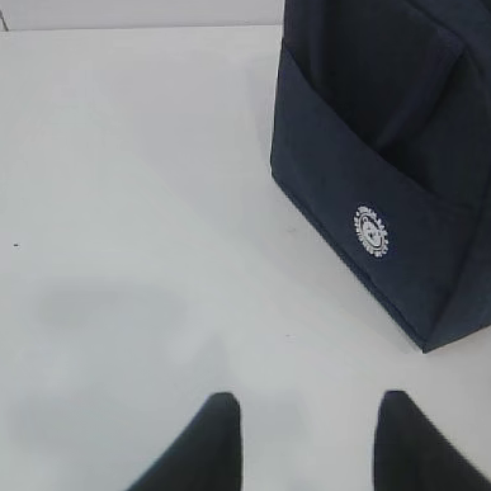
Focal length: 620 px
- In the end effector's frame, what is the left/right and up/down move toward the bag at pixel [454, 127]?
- right 73 millimeters, then up 30 millimeters
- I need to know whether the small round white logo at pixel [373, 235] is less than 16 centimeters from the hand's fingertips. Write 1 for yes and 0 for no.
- 0
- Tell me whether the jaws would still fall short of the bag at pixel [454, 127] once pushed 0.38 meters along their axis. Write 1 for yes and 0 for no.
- 0
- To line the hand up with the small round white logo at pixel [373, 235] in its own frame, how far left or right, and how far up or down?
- right 44 millimeters, then down 45 millimeters
